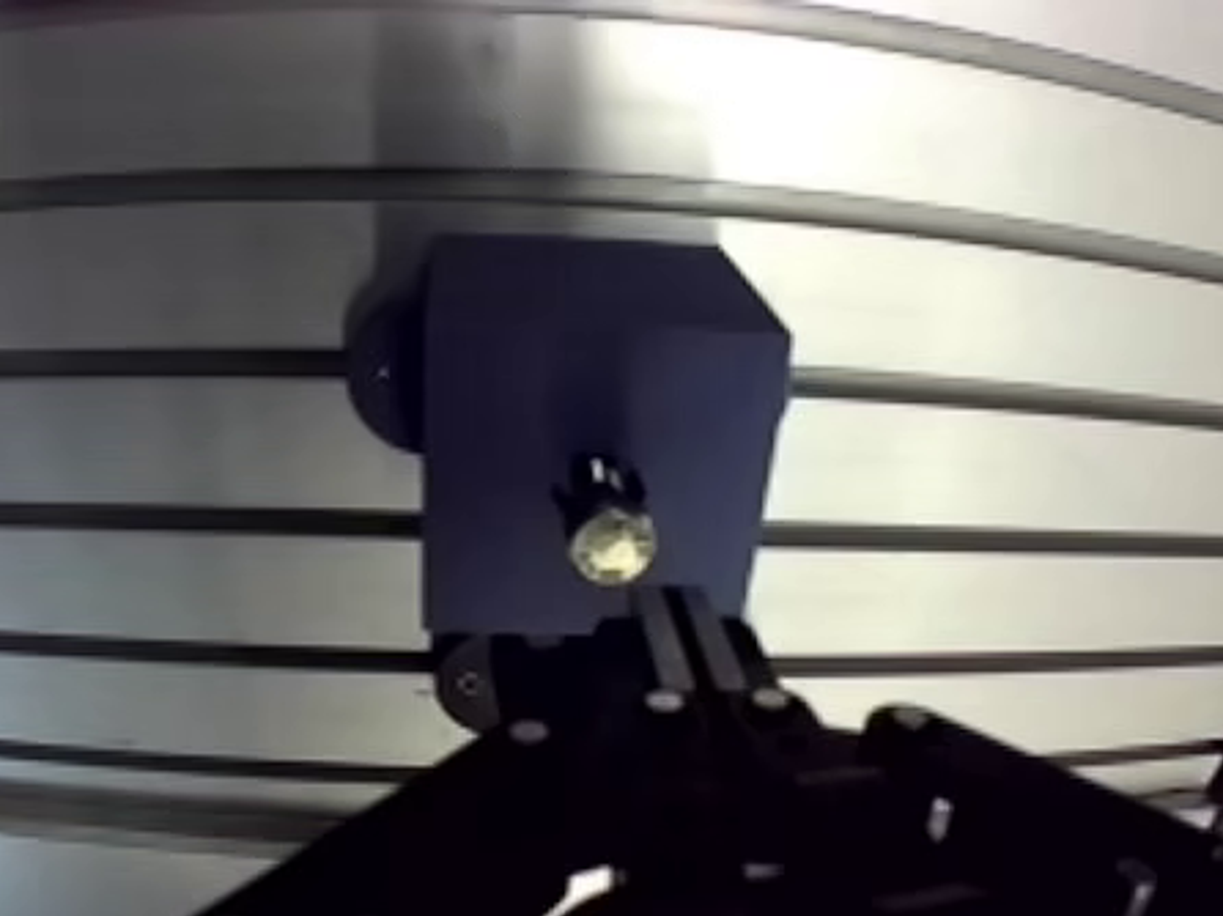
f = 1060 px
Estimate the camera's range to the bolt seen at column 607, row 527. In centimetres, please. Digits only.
20
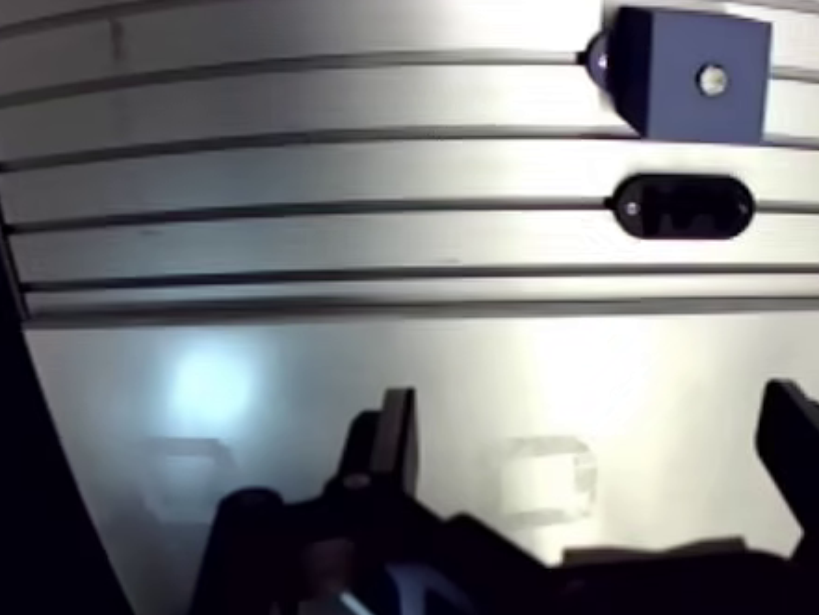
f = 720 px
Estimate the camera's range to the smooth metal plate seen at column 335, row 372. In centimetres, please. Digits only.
52
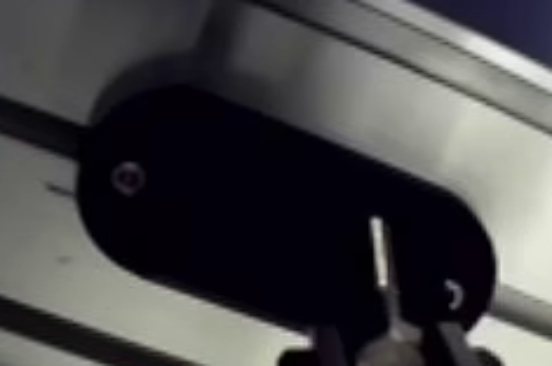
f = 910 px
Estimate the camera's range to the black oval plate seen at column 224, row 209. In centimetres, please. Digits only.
20
